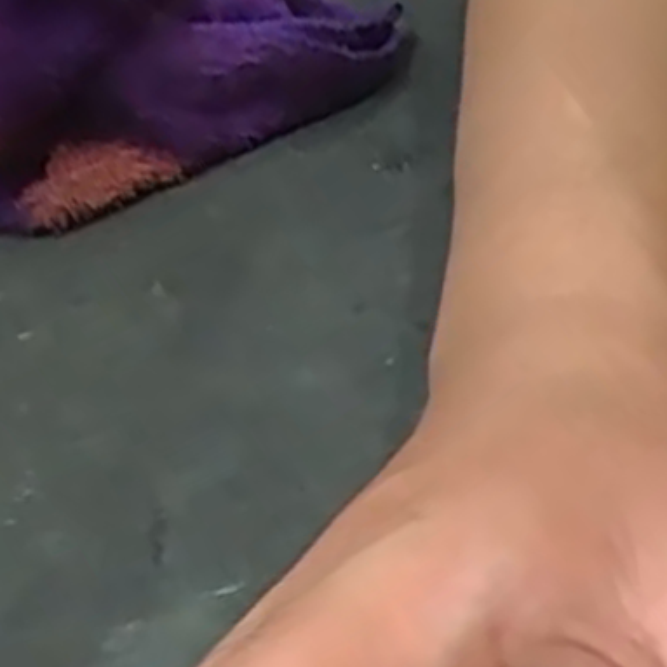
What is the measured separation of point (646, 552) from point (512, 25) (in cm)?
19.8

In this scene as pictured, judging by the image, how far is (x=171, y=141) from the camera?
41.0 centimetres

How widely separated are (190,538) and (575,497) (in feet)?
0.432

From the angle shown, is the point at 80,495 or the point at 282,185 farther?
the point at 282,185

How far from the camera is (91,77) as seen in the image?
393mm

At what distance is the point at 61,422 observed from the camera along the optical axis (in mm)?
331

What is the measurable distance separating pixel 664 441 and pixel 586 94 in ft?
0.404

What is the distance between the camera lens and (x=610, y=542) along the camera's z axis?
0.183 meters

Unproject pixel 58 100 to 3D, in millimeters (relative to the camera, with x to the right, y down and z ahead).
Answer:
(-82, -70, 389)

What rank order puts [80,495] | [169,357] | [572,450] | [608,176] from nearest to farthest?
[572,450], [608,176], [80,495], [169,357]

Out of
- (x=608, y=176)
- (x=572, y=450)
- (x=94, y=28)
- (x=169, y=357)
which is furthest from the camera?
(x=94, y=28)

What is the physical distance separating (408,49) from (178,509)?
0.701 feet

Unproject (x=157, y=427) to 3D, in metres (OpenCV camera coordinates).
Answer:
(-0.045, 0.024, 0.324)

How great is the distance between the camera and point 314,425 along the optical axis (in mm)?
320

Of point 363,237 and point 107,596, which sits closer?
point 107,596

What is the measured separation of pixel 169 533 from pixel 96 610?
0.026 metres

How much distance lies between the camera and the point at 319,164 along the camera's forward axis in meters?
0.414

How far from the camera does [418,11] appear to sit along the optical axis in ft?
1.539

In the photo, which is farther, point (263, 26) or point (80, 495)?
point (263, 26)

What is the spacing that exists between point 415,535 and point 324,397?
151 mm

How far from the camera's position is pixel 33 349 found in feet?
1.176

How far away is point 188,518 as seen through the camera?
0.984 ft

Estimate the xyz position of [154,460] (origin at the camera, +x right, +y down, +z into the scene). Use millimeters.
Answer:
(-45, 32, 316)
